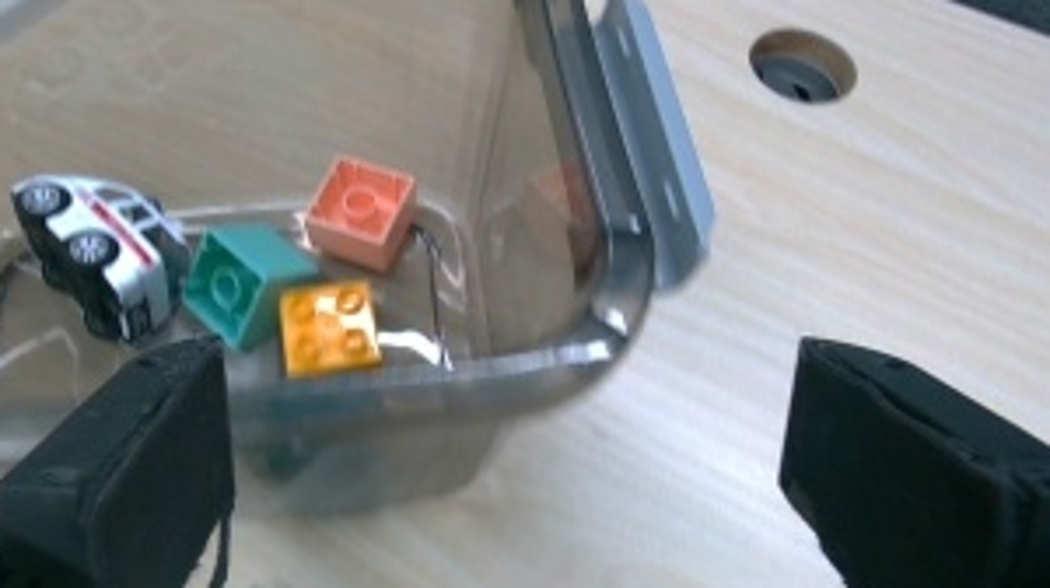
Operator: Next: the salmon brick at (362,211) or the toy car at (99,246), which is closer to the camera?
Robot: It's the toy car.
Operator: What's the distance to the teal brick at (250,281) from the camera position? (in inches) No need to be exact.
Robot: It's about 11 inches away.
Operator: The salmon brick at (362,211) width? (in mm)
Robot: 36 millimetres or so.
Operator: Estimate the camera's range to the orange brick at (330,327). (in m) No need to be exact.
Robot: It's about 0.26 metres away.
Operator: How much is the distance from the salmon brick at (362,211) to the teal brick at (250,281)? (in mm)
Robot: 50 millimetres or so.
